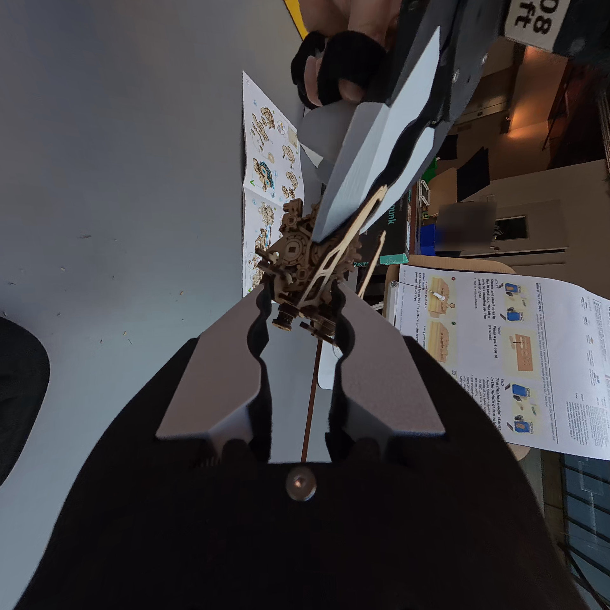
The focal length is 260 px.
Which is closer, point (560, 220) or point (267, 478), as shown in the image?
point (267, 478)

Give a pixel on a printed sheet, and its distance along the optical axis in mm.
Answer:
(495, 346), 435 mm

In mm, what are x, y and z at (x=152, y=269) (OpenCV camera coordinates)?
(-141, -33, 237)

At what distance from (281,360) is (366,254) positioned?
22.9 cm

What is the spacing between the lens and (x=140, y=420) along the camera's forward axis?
0.065 meters

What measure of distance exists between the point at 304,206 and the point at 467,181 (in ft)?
6.414

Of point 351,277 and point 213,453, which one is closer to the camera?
point 213,453

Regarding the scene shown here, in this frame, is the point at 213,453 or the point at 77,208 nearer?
the point at 213,453

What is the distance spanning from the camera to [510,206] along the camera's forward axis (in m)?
4.312

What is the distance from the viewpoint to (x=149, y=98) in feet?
0.768

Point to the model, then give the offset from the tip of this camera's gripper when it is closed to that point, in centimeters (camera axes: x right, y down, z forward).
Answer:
(297, 260), offset (-0.3, -1.1, -1.3)

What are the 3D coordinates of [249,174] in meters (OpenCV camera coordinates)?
(-0.073, -0.173, 0.341)

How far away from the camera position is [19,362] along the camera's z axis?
153mm

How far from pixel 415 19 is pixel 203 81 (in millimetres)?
277

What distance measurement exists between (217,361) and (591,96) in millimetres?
6708

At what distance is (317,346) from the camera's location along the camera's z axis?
0.515m

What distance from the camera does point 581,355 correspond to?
1.389ft

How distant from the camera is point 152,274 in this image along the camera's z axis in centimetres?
23.7

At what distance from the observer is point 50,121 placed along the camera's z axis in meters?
0.177
